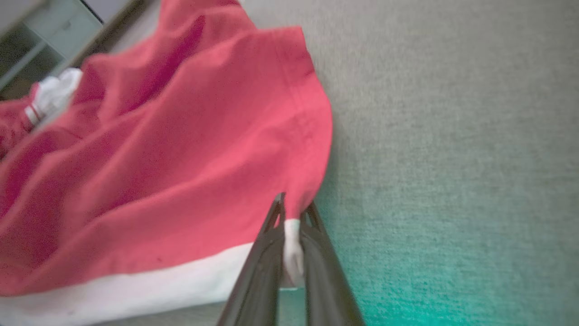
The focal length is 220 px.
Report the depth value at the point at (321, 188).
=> 0.112 m
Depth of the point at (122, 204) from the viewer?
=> 0.133 m
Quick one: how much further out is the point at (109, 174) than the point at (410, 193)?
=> 0.031 m
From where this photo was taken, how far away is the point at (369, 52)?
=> 0.141 m
